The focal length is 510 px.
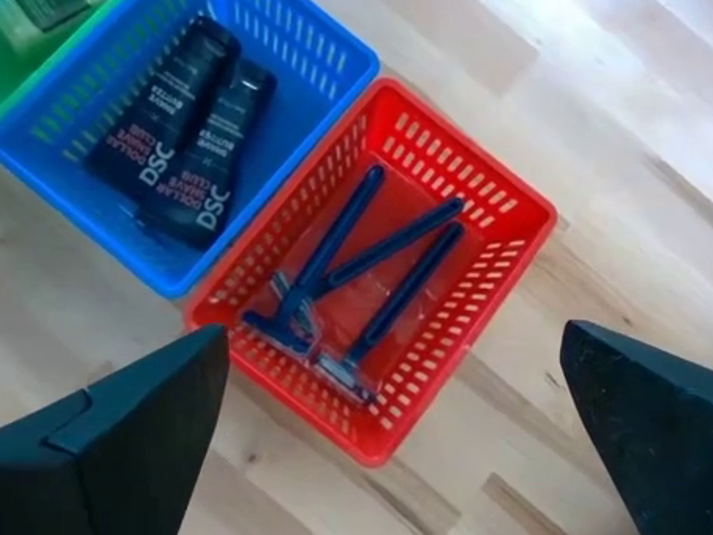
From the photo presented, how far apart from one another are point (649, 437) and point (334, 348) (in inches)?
8.09

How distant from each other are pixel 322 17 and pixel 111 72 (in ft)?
0.360

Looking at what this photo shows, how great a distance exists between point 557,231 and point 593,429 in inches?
8.79

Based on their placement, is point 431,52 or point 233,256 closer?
point 233,256

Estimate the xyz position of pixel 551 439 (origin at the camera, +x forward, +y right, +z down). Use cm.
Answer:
(29.2, 11.3, 9.9)

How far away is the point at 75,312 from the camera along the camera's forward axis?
27.6 cm

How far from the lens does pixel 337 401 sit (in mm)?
269

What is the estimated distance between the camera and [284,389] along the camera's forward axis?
230 mm

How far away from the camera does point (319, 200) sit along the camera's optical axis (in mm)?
280

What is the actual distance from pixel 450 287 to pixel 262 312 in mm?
106

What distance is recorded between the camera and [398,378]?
10.72 inches

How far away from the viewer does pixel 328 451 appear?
28.0cm

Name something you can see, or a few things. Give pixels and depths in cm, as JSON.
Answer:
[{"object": "red bin", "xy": [446, 333], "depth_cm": 25.9}, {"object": "blue bin", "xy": [81, 158], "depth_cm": 27.6}]

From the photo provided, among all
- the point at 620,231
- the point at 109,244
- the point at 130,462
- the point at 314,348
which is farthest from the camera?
the point at 620,231

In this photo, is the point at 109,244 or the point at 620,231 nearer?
the point at 109,244

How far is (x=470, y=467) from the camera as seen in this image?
286 mm

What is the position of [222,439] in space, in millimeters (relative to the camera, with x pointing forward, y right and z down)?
(276, -73, 93)

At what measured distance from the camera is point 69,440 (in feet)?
0.198
